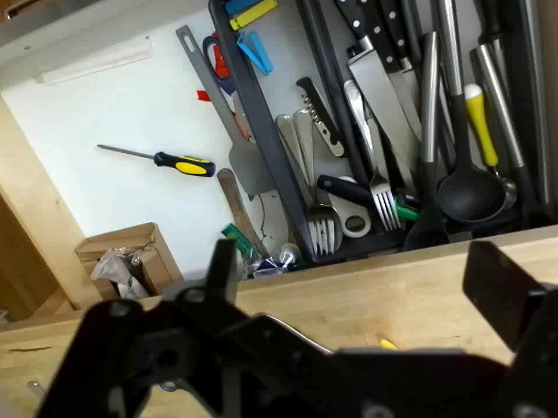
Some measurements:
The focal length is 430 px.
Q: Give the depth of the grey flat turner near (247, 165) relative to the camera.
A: 64.1 cm.
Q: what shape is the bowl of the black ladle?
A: round
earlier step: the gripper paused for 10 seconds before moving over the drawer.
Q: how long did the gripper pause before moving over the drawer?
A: it paused for 10 seconds.
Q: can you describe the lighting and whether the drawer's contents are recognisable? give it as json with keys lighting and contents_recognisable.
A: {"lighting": "bright on the left, darker on the right", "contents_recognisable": true}
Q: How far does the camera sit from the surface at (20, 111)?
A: 67.4 cm.
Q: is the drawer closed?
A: no, the drawer is open.
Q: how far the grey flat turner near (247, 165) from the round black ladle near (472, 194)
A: 31.6 cm.
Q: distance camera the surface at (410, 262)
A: 47.8 cm.
